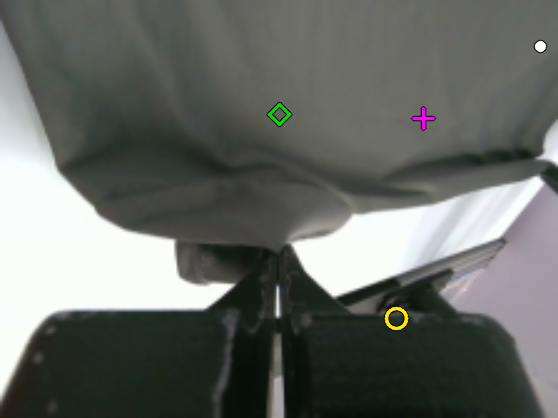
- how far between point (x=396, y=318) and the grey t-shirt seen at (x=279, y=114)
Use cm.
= 18.7
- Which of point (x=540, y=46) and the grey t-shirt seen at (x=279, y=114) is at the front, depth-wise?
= grey t-shirt seen at (x=279, y=114)
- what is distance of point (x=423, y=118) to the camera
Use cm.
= 29.0
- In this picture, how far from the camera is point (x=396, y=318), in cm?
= 3.5
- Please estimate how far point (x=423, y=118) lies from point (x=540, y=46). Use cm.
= 14.0
